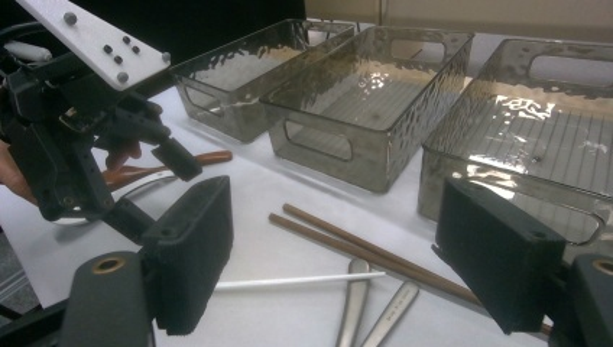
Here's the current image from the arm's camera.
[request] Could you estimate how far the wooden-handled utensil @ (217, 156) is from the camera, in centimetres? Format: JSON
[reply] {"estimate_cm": 39}
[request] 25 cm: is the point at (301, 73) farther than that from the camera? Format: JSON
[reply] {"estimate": true}
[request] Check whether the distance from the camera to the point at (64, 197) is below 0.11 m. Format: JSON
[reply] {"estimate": false}
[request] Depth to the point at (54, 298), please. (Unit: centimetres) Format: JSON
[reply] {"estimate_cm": 27}
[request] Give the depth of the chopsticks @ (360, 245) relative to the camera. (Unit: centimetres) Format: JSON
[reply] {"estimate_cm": 27}
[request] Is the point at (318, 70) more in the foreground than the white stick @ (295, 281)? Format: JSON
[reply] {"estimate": false}
